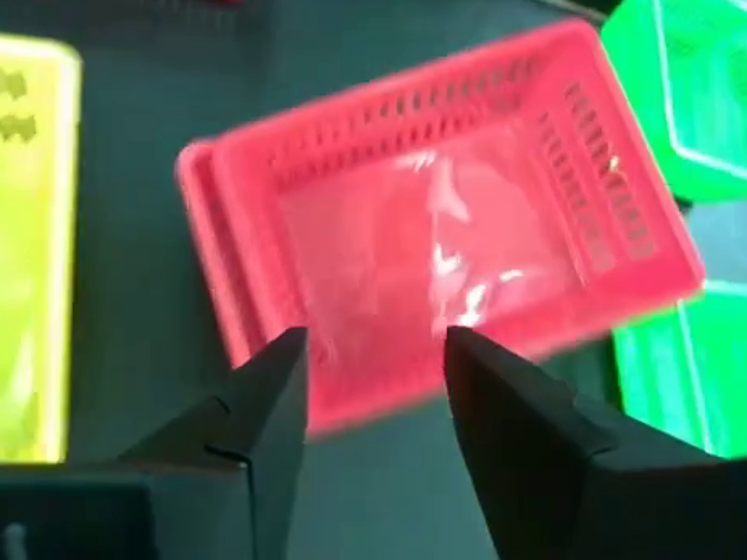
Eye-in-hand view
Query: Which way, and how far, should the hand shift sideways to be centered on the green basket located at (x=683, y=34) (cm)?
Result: Estimate: 23.9 cm right.
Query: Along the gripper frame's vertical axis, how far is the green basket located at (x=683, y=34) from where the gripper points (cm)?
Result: Move the gripper 8.3 cm up.
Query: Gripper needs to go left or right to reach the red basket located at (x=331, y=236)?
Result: Left!
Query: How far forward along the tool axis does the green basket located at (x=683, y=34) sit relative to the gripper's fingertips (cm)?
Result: Close to 32.5 cm.
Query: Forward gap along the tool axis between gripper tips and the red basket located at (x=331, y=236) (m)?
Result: Estimated 0.137 m.
